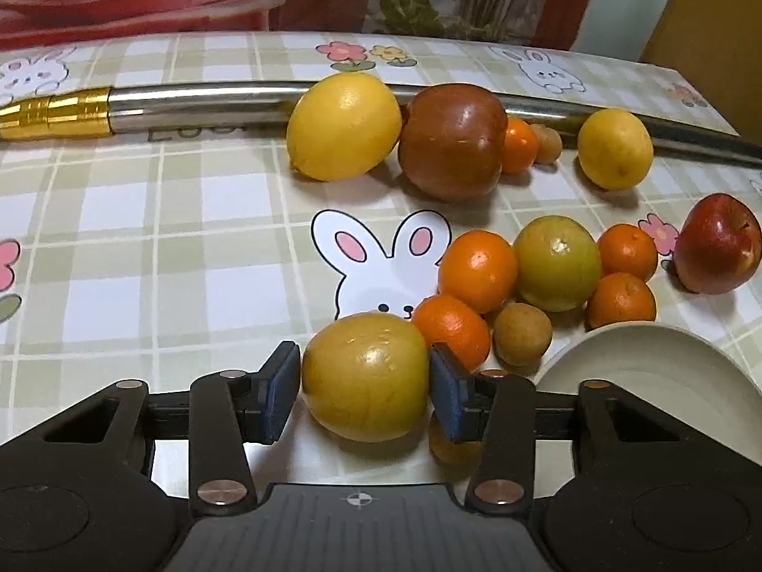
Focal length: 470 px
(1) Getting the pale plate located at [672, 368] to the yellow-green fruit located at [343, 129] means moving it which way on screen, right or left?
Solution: left
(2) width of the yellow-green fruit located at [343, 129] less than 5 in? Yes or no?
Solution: yes
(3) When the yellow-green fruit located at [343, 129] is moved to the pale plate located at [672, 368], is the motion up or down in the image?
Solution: down
